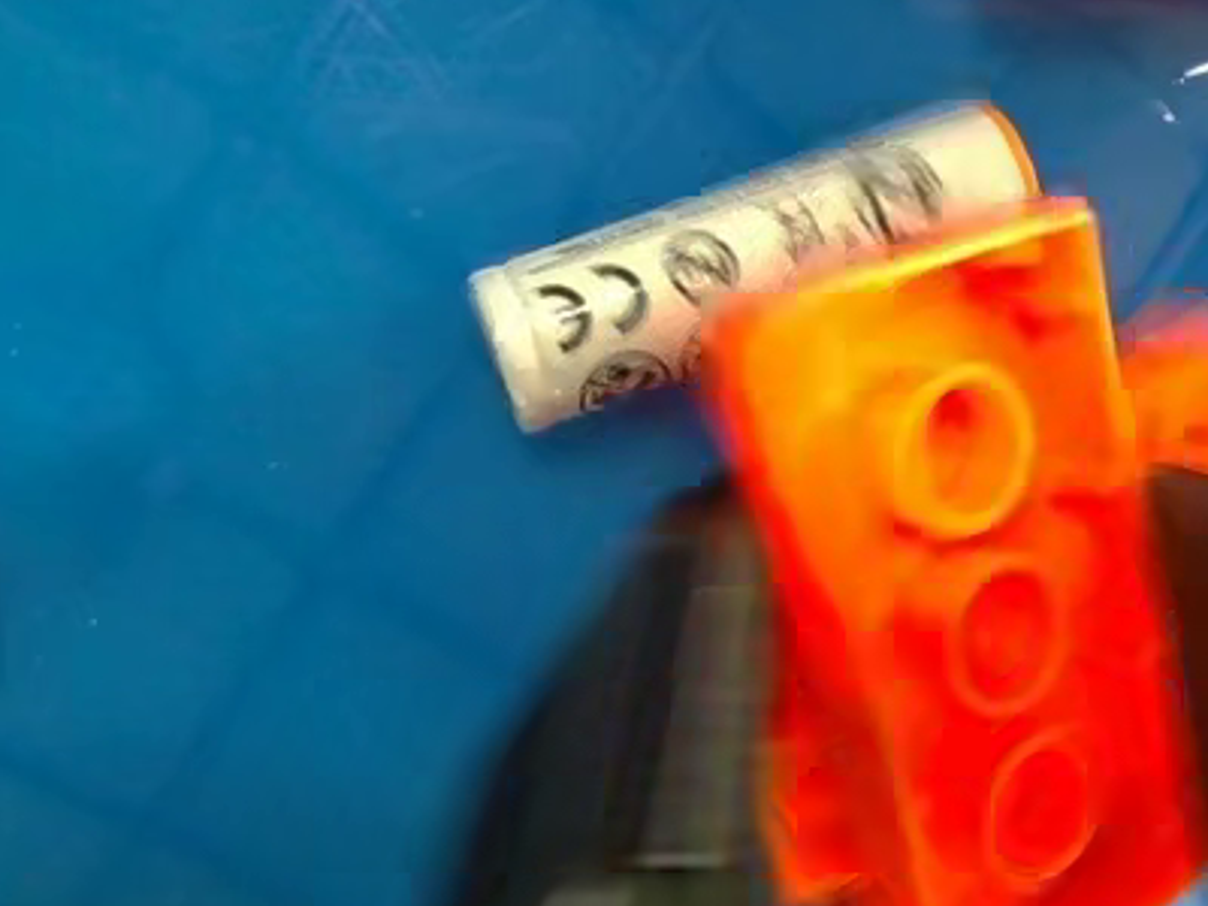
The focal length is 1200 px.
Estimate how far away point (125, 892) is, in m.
0.104
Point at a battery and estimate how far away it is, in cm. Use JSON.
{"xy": [593, 318], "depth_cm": 10.0}
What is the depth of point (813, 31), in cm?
11.5
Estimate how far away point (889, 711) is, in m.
0.090
